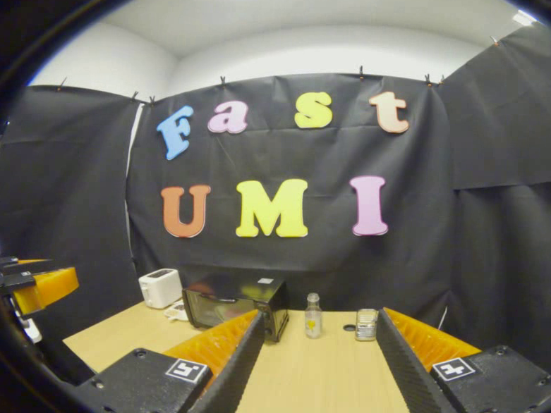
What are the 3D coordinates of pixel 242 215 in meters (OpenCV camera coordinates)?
(-0.167, 0.048, 1.124)

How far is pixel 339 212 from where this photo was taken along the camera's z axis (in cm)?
100.0

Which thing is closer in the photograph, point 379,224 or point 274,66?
point 379,224

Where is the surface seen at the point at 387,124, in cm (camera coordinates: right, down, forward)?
(54.4, -49.4, 97.9)

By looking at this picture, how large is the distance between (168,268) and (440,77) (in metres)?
2.011

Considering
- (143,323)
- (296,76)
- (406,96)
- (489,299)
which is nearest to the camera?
(489,299)

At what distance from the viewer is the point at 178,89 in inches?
45.05

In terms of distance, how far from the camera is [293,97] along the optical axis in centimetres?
112.3

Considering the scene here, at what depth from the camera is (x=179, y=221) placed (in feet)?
3.560

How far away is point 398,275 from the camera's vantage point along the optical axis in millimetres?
896

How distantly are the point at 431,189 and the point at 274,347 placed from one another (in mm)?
1022

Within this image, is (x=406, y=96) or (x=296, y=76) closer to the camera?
(x=406, y=96)

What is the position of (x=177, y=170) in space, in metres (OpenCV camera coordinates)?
(-0.526, -0.225, 1.108)

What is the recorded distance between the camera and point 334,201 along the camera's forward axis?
101.2 centimetres

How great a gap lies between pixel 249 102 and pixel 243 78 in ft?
0.861

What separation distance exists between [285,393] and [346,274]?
697 millimetres

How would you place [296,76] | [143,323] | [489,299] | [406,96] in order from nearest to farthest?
[489,299]
[143,323]
[406,96]
[296,76]

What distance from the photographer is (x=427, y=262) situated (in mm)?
858

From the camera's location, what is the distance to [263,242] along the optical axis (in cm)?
108.9

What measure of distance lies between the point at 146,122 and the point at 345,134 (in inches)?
44.15

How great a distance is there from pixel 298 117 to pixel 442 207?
2.945ft

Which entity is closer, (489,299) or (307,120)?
(489,299)

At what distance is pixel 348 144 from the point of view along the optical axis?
101.4 centimetres
